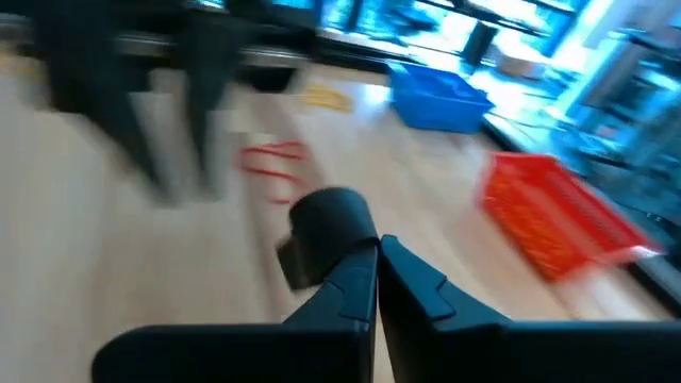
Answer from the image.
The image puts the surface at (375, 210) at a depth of 340 millimetres.
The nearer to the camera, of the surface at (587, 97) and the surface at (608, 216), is the surface at (608, 216).
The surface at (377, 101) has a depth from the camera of 539 millimetres.
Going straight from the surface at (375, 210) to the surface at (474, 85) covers 349 millimetres.
